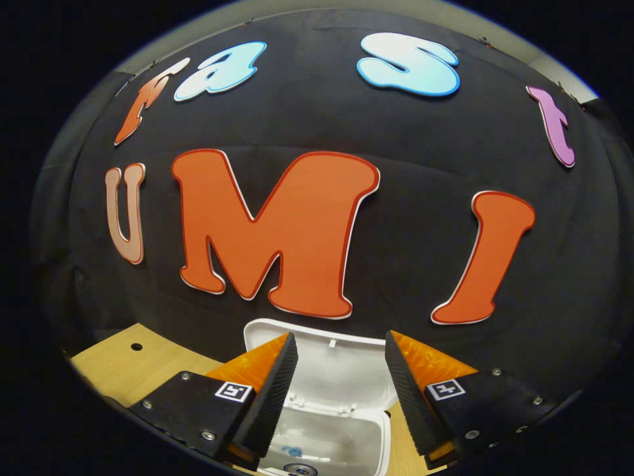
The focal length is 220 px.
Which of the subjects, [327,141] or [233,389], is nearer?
[233,389]

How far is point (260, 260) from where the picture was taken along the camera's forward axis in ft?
1.054

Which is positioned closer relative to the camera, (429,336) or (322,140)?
(322,140)

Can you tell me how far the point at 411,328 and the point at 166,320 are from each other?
0.648m

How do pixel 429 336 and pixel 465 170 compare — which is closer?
pixel 465 170

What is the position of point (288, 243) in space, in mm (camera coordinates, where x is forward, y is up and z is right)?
(307, -9, -42)

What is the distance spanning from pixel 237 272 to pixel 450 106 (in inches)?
18.13

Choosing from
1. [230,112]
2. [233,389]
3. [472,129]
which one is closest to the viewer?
[233,389]

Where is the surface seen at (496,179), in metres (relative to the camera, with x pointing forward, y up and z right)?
(0.227, 0.107, 0.273)

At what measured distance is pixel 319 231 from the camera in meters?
0.296

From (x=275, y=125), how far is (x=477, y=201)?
1.067 ft

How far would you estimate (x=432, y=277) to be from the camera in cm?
29.0

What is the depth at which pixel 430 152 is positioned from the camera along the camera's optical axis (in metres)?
0.242

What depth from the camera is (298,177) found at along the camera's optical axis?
28.2 centimetres

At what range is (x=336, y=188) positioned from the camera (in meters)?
0.278

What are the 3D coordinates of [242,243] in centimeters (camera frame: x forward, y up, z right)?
(31.7, -0.9, -11.8)

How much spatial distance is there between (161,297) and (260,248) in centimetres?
38.5

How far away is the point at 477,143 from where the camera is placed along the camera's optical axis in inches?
8.65

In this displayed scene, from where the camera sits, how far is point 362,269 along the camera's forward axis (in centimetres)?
30.5

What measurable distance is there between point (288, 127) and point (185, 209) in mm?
231

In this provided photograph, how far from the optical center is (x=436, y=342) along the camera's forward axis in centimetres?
32.8

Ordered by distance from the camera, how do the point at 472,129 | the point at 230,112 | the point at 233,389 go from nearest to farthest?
the point at 233,389 → the point at 472,129 → the point at 230,112

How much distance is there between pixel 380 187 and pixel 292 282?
20.8cm
